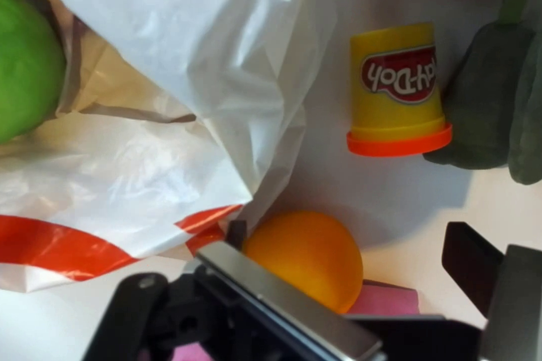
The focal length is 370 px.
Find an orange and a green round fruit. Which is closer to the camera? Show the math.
Orange: pixel (301, 244), depth ≈ 21.0 cm
Green round fruit: pixel (8, 53), depth ≈ 16.2 cm
Depths: 16.2 < 21.0
Closer: green round fruit
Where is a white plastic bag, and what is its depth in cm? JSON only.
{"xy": [87, 196], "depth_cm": 17.6}
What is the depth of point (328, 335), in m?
0.08
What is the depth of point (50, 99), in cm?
18.4
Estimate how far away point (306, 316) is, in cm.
8.4
